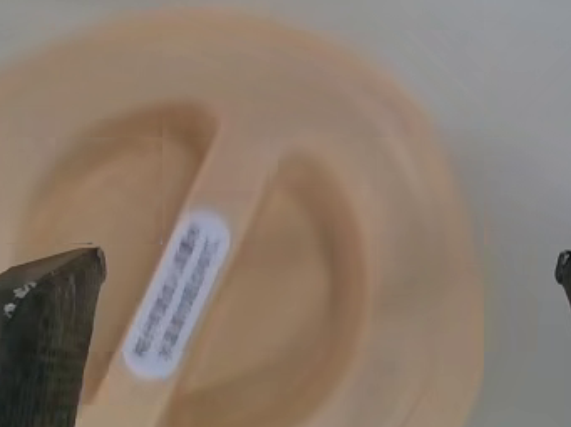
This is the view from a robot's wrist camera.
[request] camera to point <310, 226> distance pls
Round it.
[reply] That's 16 cm.
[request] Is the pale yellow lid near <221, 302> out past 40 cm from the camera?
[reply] no
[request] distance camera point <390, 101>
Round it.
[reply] Roughly 17 cm.
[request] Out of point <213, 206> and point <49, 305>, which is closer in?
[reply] Pretty sure it's point <49, 305>.
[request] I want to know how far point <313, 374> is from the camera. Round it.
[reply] Roughly 15 cm from the viewpoint.
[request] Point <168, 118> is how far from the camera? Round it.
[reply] Around 16 cm.
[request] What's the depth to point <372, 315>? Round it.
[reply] About 16 cm.
